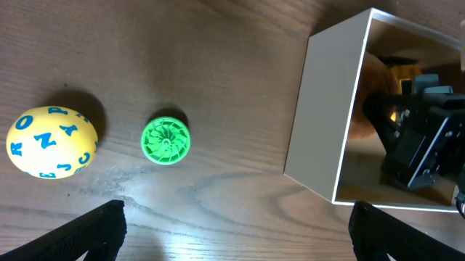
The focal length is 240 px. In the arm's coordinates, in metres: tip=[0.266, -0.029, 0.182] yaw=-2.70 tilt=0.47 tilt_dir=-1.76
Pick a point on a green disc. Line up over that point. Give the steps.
Green disc: at (166, 139)
Spot straight below the gripper: (187, 149)
Gap right in the image ≈ -0.022 m
Gap up in the image ≈ 0.012 m
Image right, in the arm's axes = (cos(yaw), sin(yaw)) = (cos(-2.70), sin(-2.70)) = (-0.904, -0.427)
Image up, in the arm's axes = (-sin(yaw), cos(yaw)) = (0.427, -0.904)
Move = gap right * image right + gap up * image up = -0.022 * (-0.904, -0.427) + 0.012 * (0.427, -0.904) = (0.025, -0.001) m
Target = tip + move = (0.266, -0.029) + (0.025, -0.001) = (0.291, -0.030) m
Length of the move = sqrt(0.025^2 + (-0.001)^2) = 0.025 m
Already lined up (within 0.02 m)? 0.025 >= 0.02, so no
